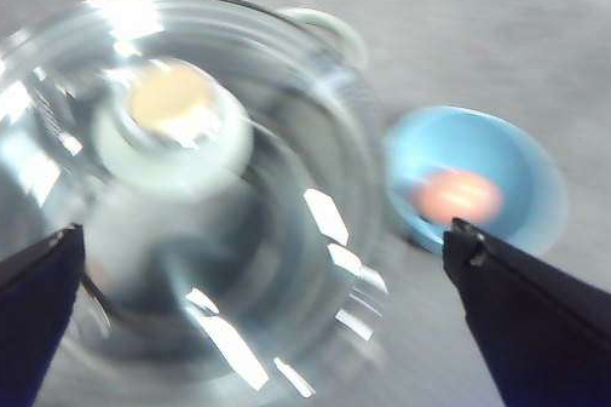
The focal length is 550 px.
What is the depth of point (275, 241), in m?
0.362
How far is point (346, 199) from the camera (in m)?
0.327
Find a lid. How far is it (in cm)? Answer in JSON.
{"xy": [183, 124], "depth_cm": 23.9}
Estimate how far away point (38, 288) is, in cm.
9.2
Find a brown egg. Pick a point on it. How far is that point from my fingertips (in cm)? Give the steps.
Where the fingertips would meet: at (266, 239), depth ≈ 13.3 cm
Brown egg: at (463, 194), depth ≈ 40.0 cm
Ahead = object depth - fingertip depth = 40.0 - 13.3 = 26.7 cm
Right of the fingertips ≈ 14.4 cm
Down from the fingertips ≈ 2.1 cm
Straight-line distance = √(ahead² + right² + down²) = √(26.7² + 14.4² + 2.1²) = 30.4 cm
